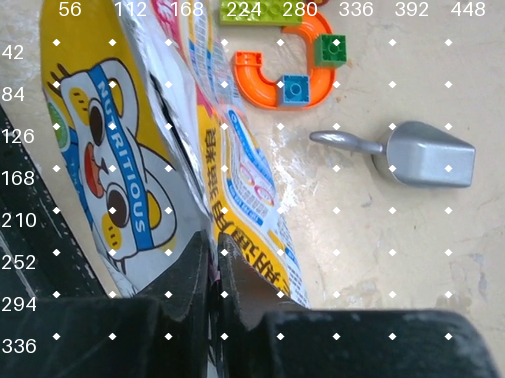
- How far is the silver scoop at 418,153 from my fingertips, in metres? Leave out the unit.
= 0.401
